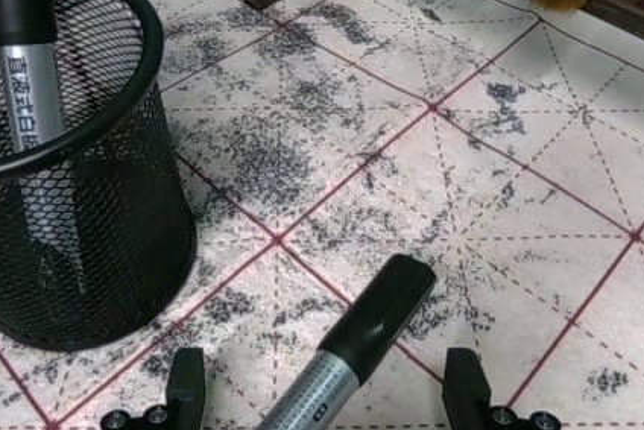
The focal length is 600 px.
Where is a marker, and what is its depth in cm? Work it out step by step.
Position in the image: (310, 406)
Edges: (297, 377), (339, 409)
Apparent size = sqrt((339 - 297)^2 + (409 - 377)^2) = 53 px
Actual size ≈ 1.6 cm
Distance from the camera = focal length * actual size / apparent size = 600 * 1.6 / 53 = 18.1 cm
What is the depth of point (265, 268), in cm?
22.7
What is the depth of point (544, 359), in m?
0.203
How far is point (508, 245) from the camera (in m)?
0.232
